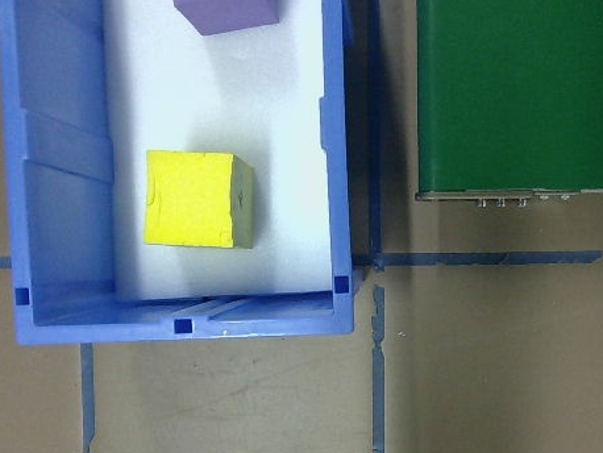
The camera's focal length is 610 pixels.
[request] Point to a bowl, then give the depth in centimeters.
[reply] This photo doesn't show any bowl.
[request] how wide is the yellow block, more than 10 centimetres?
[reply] No
